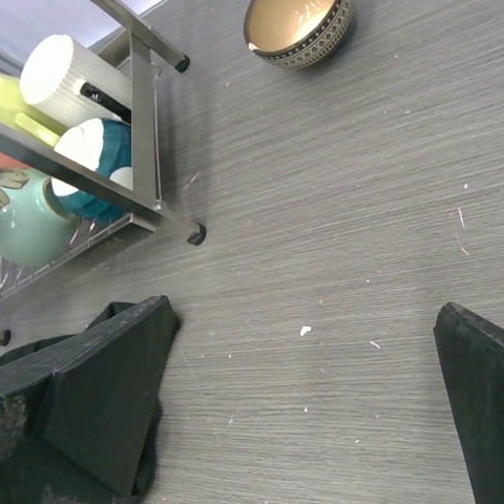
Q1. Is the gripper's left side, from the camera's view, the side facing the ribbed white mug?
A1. yes

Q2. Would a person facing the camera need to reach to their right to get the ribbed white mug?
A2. yes

